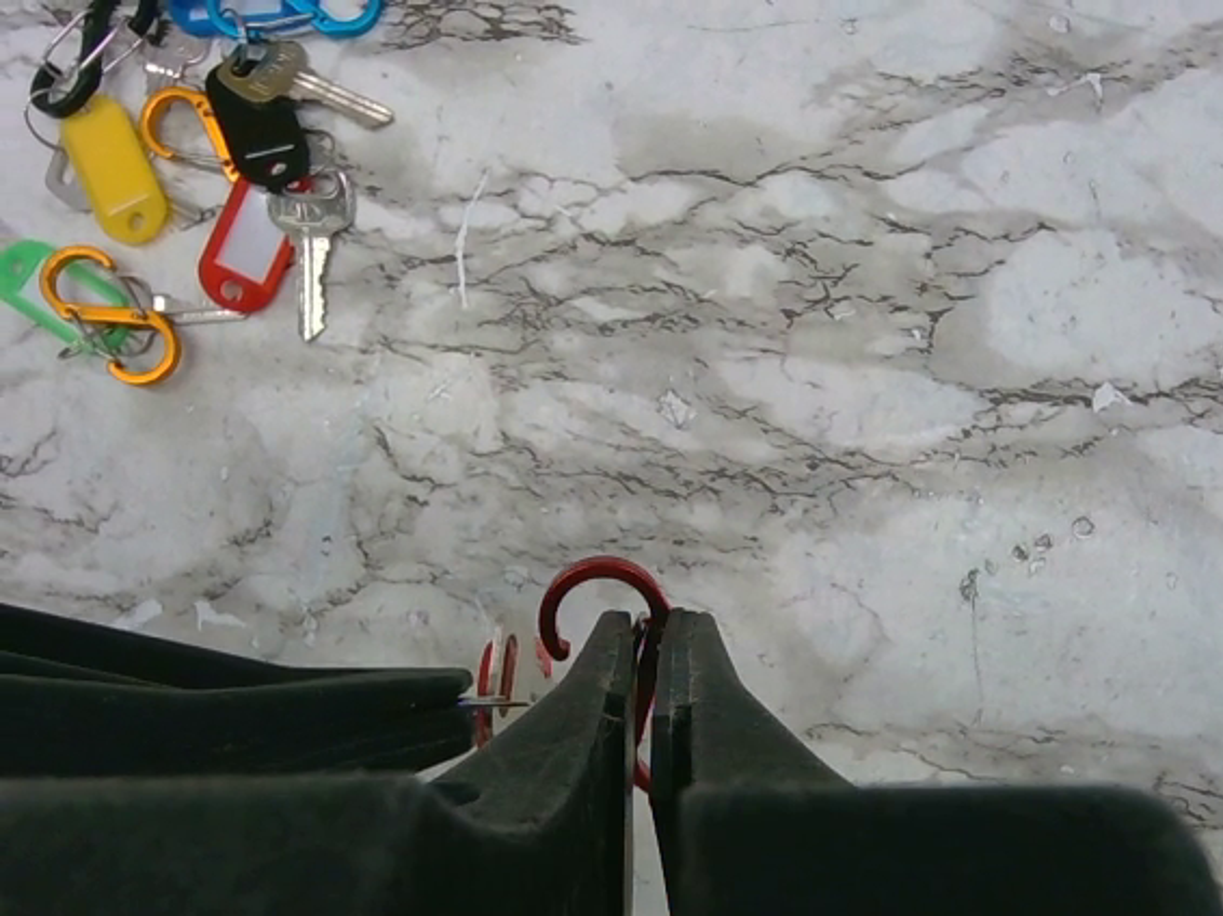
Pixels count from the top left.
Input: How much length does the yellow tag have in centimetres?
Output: 4.6
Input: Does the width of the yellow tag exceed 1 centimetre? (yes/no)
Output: Yes
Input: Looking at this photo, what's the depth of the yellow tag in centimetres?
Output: 26.3
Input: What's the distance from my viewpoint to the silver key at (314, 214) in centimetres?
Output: 25.9
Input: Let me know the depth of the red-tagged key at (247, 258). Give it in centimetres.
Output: 25.8
